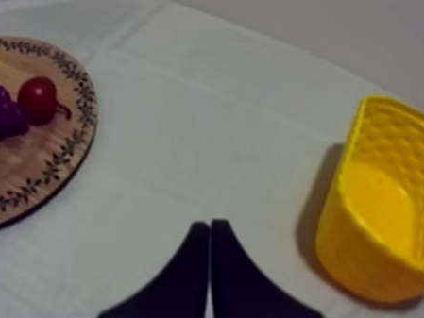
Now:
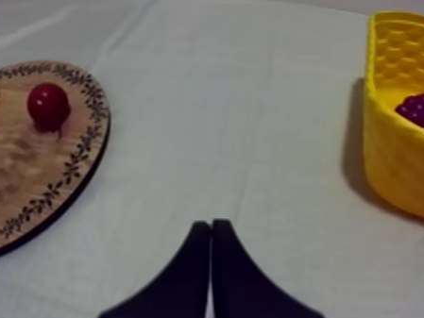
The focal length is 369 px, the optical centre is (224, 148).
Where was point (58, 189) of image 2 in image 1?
[36, 186]
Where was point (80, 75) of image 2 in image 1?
[77, 70]
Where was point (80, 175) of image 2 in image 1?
[59, 178]
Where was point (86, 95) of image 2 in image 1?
[78, 94]
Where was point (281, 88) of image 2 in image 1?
[262, 135]
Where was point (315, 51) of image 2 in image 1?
[303, 104]
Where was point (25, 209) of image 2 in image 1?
[1, 197]
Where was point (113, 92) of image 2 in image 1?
[104, 96]
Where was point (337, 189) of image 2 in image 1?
[286, 249]
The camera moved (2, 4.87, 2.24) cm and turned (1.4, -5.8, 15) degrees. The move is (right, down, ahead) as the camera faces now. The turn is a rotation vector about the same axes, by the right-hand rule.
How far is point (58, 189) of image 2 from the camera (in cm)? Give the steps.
Match in image 1: (36, 186)
Lens distortion: too large to triangulate
Estimated depth ≈ 30.8 cm
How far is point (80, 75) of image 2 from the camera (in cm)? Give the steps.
Match in image 1: (77, 70)
Lens distortion: too large to triangulate
Estimated depth ≈ 42.3 cm
